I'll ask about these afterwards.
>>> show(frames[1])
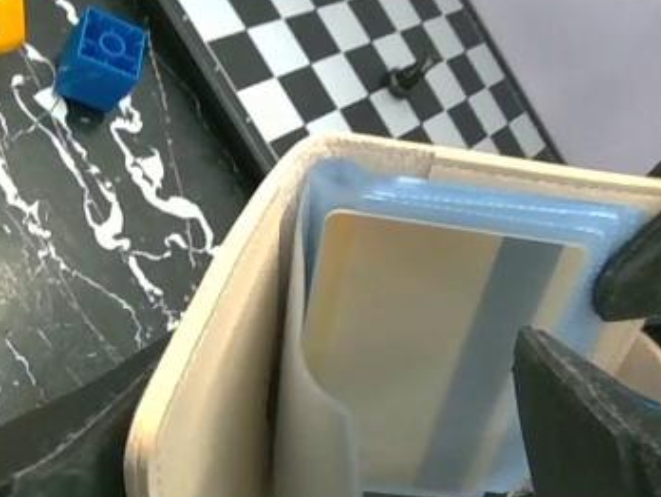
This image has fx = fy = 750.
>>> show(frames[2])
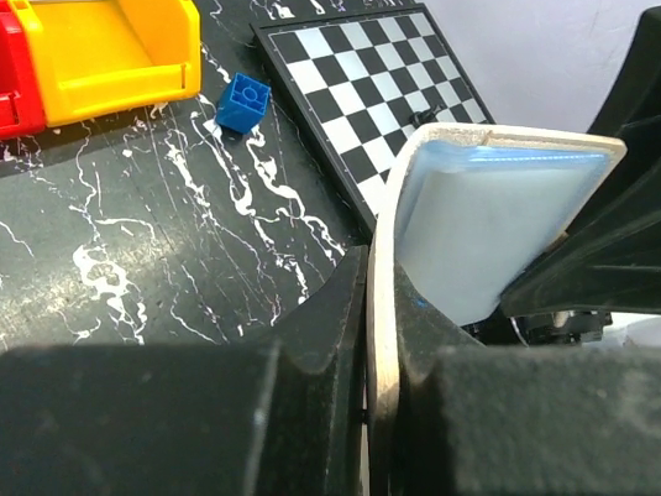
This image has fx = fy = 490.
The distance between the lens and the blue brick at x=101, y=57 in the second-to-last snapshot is 0.38 m.
